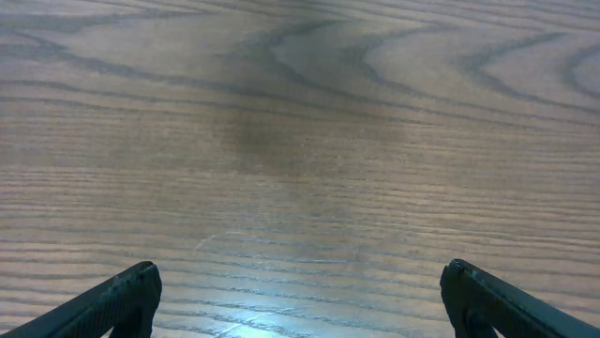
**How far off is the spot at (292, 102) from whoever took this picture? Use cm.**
27.0

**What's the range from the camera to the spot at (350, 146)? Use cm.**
26.7

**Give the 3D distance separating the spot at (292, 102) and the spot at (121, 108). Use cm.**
14.8

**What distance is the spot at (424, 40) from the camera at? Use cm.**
28.5

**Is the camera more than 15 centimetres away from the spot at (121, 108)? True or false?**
true

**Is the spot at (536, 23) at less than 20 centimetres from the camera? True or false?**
false

